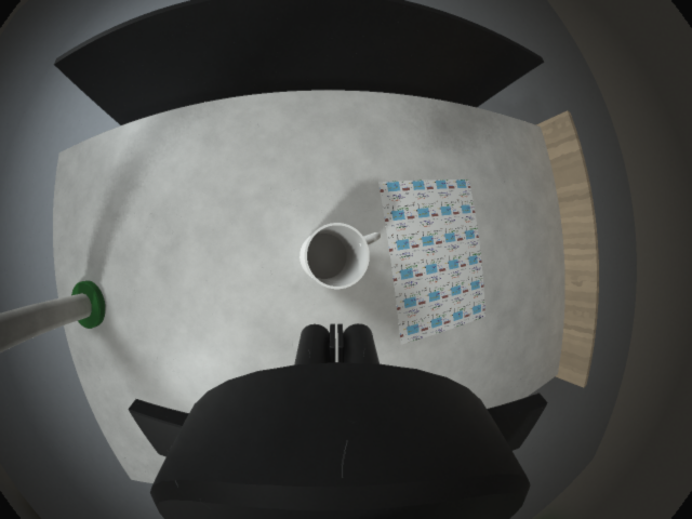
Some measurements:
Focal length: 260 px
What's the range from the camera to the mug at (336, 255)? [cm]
Estimated at 42.1 centimeters.
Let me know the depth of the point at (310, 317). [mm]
The camera is 416 millimeters from the point at (310, 317).
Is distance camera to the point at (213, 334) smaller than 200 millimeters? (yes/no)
no
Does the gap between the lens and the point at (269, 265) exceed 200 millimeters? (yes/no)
yes
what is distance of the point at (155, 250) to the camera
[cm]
About 35.4 centimeters from the camera.
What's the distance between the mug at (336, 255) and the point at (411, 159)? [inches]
9.2 inches or so.
